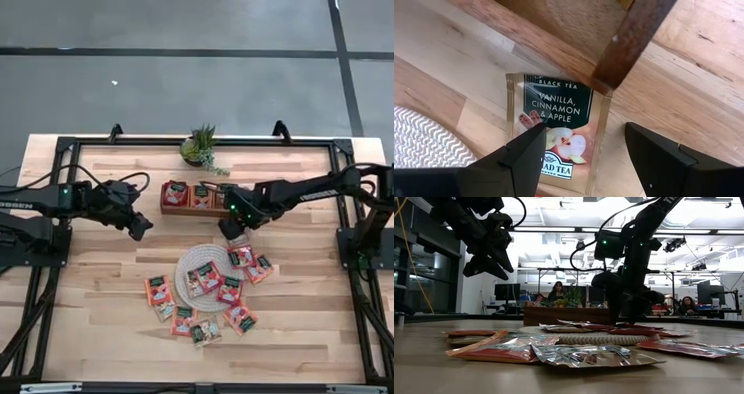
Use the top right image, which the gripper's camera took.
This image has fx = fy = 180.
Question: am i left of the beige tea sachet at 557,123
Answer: no

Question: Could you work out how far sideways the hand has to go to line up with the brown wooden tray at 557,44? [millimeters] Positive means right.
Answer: -18

